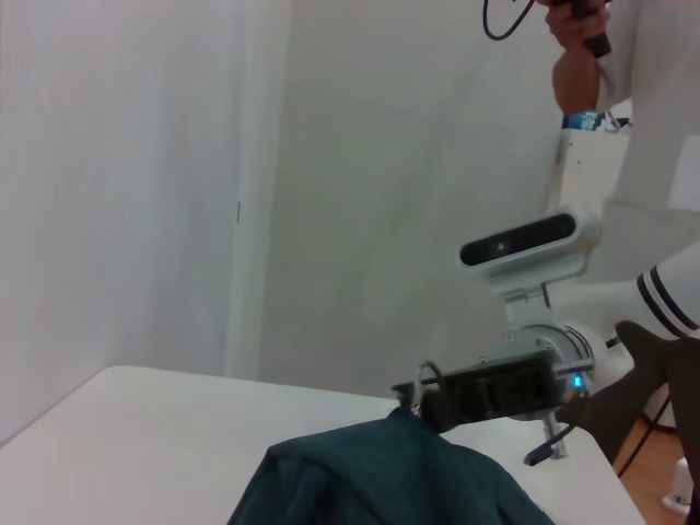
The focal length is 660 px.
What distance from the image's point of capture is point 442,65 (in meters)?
1.648

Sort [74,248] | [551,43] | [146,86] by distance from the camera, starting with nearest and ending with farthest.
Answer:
[74,248] < [146,86] < [551,43]

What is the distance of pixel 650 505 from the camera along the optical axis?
193.8 centimetres

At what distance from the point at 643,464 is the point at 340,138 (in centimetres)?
146.6

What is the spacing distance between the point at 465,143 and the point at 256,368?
808 mm

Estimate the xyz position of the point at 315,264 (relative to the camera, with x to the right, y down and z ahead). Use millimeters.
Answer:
(-74, -4, 1765)

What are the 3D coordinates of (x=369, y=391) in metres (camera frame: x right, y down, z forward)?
(0.071, 0.344, 1.829)

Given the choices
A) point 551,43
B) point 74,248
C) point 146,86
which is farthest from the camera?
point 551,43

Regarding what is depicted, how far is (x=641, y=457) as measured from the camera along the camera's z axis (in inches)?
87.77

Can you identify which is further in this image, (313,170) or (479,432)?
(313,170)

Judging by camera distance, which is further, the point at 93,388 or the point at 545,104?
the point at 545,104

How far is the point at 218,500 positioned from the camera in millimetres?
565

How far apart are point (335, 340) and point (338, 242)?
0.272m

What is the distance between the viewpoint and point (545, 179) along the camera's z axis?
5.550 ft

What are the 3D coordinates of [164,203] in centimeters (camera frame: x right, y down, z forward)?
(-24.7, -8.6, 92.4)

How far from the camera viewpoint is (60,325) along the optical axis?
26.83 inches

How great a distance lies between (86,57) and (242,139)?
64.9 centimetres

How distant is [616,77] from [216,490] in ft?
2.879

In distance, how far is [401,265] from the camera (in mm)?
1753

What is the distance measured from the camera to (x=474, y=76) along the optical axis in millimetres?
1648

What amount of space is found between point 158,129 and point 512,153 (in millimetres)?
1059

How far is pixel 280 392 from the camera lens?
0.799 meters

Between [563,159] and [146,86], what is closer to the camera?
[146,86]
